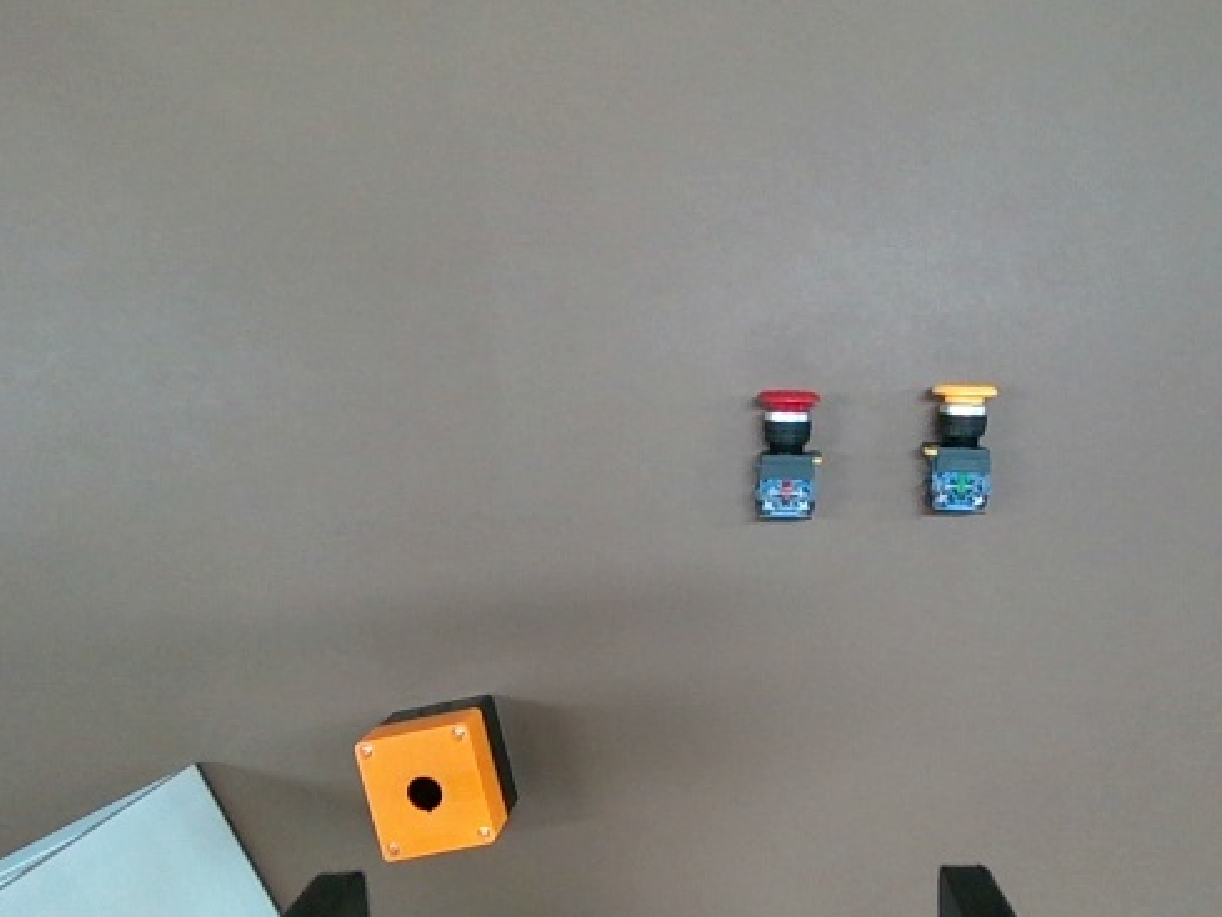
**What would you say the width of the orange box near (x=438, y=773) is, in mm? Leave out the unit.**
87

